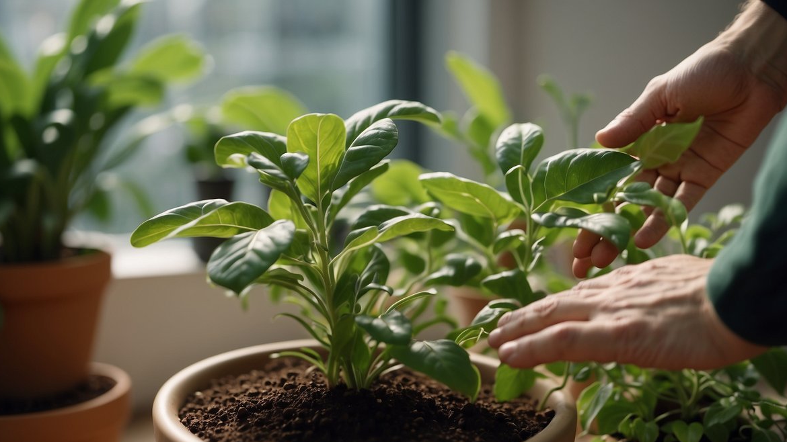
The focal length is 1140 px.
**Question:** Along its longest axis, how long is the green leaf at (202, 220)? (in cm)
**Answer:** Looks like 9.1cm.

**Question:** Find the distance between the green leaf at (202, 220) and the camera. (in cm)
**Answer:** 74.8cm, roughly.

